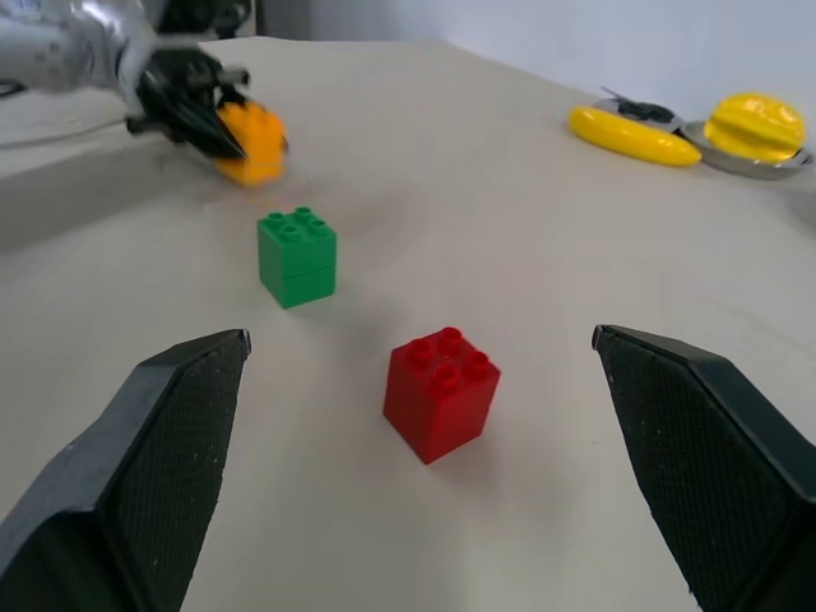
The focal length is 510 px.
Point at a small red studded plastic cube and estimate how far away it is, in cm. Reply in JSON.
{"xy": [443, 381], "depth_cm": 17.9}
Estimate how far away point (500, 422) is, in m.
0.223
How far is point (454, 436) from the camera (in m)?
0.199
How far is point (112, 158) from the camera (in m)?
0.373
